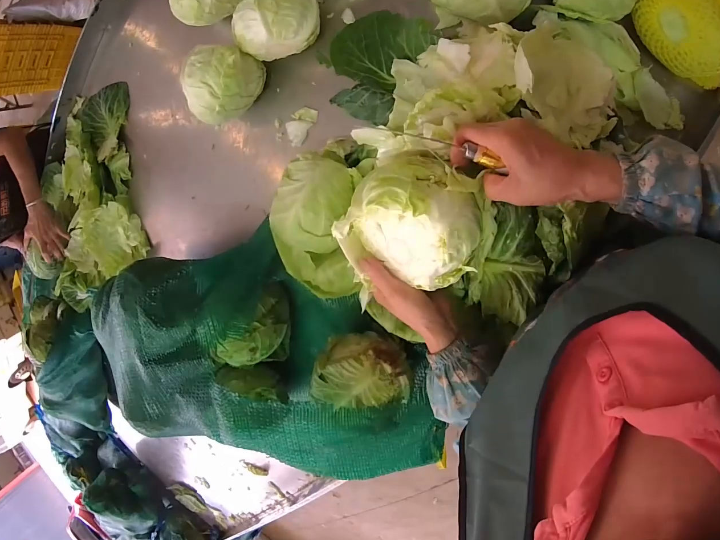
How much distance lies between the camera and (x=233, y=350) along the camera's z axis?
49.1 centimetres

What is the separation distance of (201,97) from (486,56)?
0.388 metres

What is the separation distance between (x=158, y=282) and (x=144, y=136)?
436mm

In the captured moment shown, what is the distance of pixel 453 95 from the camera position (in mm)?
332

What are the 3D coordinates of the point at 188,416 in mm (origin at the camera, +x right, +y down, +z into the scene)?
(-258, 216, 450)

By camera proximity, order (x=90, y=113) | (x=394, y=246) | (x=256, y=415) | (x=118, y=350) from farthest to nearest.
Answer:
(x=90, y=113)
(x=118, y=350)
(x=256, y=415)
(x=394, y=246)

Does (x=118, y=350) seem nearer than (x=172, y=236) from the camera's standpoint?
Yes

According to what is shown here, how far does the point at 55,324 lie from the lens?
29.35 inches

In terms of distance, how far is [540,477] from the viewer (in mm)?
176

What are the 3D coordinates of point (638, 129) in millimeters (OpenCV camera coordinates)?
(378, -201, 340)

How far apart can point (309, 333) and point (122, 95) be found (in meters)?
0.721

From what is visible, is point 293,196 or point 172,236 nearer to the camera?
point 293,196

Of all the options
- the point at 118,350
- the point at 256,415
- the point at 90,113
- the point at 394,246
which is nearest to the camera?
the point at 394,246

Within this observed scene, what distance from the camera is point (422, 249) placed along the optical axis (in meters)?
0.347

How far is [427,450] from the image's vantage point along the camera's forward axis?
1.494 feet

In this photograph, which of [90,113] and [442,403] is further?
[90,113]

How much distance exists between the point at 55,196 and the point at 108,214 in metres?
0.429

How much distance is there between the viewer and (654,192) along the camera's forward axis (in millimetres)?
209

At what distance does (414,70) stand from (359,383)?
0.402 m

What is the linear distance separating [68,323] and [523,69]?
3.879 feet

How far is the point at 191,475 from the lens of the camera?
101.0cm

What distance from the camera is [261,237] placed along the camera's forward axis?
19.08 inches

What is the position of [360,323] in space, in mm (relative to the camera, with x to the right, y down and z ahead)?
(1, 90, 593)
